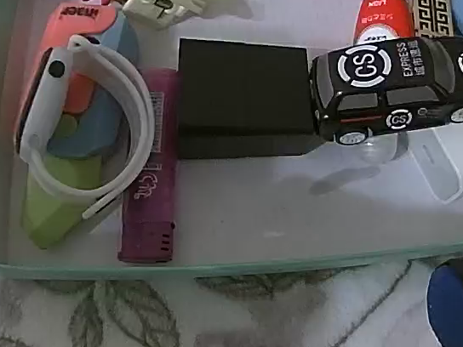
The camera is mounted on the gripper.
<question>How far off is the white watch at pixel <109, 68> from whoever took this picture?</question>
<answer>Close to 19.1 centimetres.</answer>
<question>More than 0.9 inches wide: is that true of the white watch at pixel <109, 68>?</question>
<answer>yes</answer>
